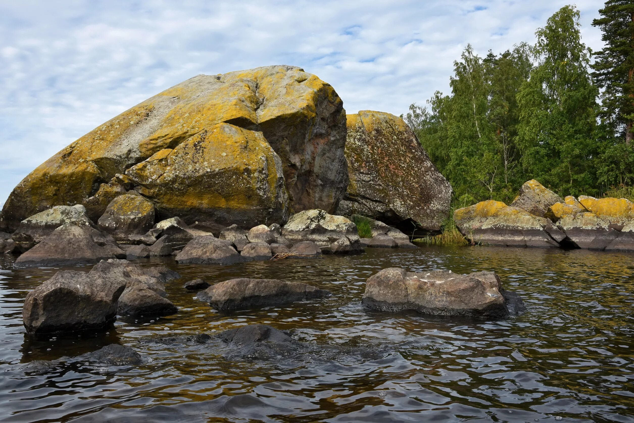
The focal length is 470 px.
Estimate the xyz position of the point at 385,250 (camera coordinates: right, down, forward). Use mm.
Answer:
(3361, 1921, 22969)

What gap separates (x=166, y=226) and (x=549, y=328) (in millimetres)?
15878

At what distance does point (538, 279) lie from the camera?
12781 millimetres

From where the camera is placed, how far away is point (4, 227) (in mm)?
22594

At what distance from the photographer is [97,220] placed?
73.3ft

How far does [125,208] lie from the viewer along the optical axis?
800 inches

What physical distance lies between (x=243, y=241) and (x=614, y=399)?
16036 millimetres

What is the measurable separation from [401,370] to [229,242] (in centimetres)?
1338

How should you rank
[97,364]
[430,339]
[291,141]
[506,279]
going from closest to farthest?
1. [97,364]
2. [430,339]
3. [506,279]
4. [291,141]

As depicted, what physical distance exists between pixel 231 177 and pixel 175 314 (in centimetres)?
1246

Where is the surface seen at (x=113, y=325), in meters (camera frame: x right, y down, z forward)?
(-3.38, 1.89, 7.72)

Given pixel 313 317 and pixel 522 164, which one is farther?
pixel 522 164

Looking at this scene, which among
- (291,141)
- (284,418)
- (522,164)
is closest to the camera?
(284,418)

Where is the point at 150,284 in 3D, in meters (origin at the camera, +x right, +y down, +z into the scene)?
(-3.67, 1.62, 10.27)

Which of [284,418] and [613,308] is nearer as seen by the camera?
[284,418]

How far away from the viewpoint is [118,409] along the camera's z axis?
437 centimetres

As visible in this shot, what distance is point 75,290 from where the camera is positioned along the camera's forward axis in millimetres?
7285

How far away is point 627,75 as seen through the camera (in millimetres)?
38094

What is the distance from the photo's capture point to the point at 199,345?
654 centimetres

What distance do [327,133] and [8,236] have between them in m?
17.5

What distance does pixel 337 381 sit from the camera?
203 inches

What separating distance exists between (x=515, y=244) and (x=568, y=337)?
70.0ft

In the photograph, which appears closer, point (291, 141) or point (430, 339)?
point (430, 339)
